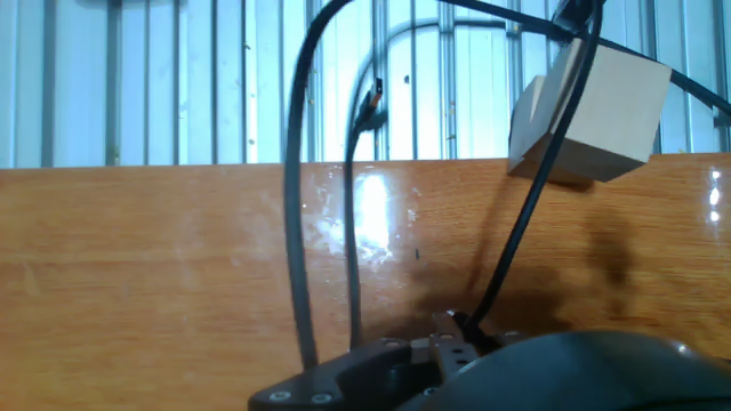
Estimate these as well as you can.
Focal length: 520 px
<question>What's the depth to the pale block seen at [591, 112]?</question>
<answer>It's 10.4 inches away.</answer>
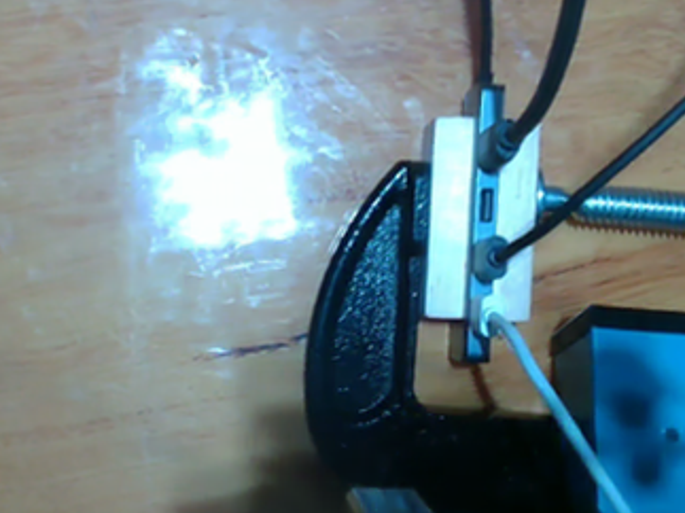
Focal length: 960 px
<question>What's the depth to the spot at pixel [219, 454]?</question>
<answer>It's 15.0 inches away.</answer>
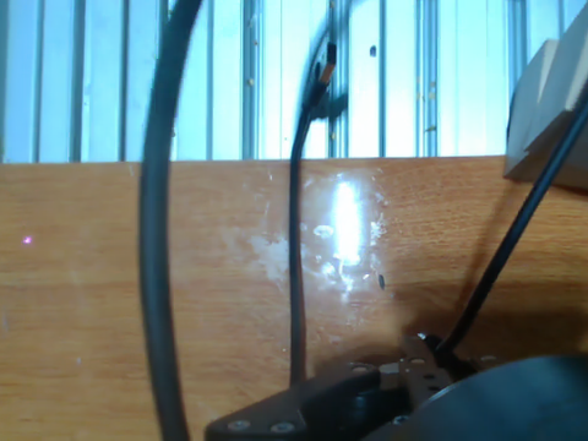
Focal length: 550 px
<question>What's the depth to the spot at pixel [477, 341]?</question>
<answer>It's 10.5 inches away.</answer>
